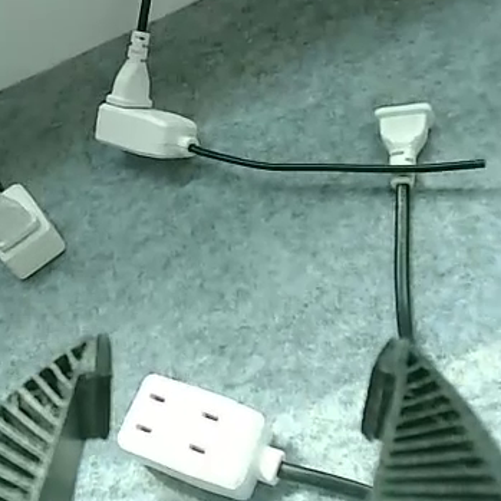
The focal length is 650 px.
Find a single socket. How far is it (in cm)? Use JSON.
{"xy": [20, 230], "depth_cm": 31.2}
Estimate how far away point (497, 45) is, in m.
0.296
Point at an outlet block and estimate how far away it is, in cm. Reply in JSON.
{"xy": [194, 434], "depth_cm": 21.9}
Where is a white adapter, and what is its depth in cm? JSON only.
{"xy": [144, 128], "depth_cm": 31.6}
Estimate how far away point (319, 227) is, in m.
0.274
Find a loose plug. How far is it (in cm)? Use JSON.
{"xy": [404, 128], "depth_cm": 27.5}
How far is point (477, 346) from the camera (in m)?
0.220
